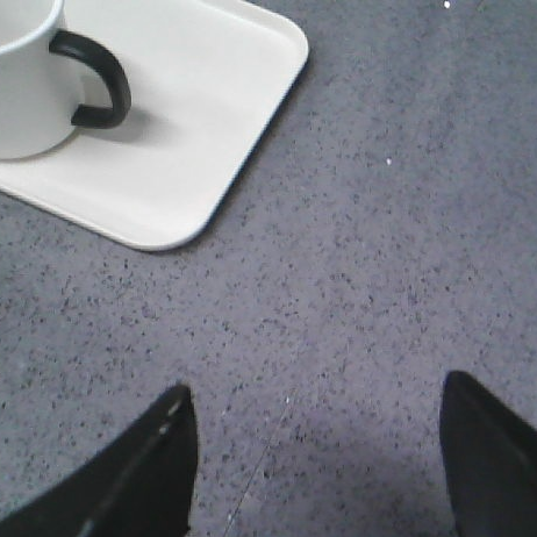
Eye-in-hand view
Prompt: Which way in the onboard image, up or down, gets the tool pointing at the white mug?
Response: up

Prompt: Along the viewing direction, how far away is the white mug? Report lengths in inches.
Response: 12 in

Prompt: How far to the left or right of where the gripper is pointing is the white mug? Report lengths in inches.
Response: left 6 in

